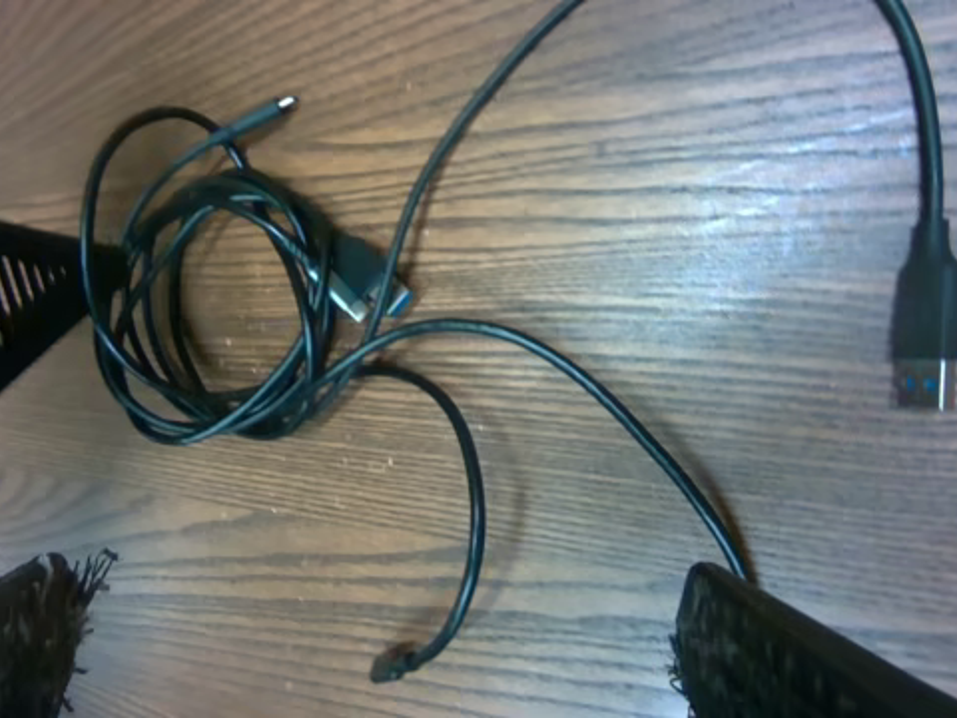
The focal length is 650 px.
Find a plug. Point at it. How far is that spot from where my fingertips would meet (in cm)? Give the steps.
Where the fingertips would meet: at (390, 593), depth ≈ 9.5 cm
Plug: at (930, 280), depth ≈ 17.0 cm
Forward = object depth - fingertip depth = 17.0 - 9.5 = 7.5 cm
Right of the fingertips ≈ 14.3 cm
Down from the fingertips ≈ -5.5 cm
Total distance = √(forward² + right² + down²) = √(7.5² + 14.3² + (-5.5)²) = 17.1 cm
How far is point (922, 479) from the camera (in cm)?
17.8
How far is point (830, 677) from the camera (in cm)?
6.4
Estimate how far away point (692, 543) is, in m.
0.210
